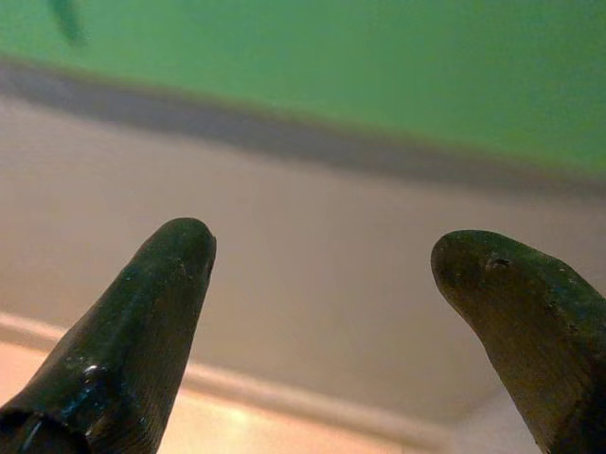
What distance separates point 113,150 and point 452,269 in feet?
1.156

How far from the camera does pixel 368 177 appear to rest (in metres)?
0.313

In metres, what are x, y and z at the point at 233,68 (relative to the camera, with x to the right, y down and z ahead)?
(-0.049, -0.106, 0.263)

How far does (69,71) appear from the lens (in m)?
0.305

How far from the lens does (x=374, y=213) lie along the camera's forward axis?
337 millimetres

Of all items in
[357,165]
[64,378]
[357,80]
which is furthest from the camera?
[357,165]

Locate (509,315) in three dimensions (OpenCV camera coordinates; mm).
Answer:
(41, 18, 75)

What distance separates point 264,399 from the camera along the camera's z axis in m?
0.710

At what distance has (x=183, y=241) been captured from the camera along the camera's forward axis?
0.267 feet

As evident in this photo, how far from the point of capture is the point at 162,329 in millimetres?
66

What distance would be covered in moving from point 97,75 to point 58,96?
0.203ft

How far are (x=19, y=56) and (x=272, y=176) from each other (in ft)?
0.720

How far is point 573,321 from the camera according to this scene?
6.1 cm

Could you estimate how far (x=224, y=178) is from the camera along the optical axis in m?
0.351

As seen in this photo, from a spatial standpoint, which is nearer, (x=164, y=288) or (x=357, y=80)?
(x=164, y=288)

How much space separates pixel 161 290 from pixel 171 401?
0.023 m

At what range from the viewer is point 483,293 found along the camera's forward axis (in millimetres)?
83

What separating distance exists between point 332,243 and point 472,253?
0.951 ft

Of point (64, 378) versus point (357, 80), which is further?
point (357, 80)

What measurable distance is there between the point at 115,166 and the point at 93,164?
0.025 metres

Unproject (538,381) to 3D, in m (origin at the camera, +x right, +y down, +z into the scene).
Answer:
(0.042, 0.029, 0.068)

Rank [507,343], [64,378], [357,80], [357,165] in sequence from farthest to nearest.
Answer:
1. [357,165]
2. [357,80]
3. [507,343]
4. [64,378]

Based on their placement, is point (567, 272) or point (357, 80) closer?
point (567, 272)
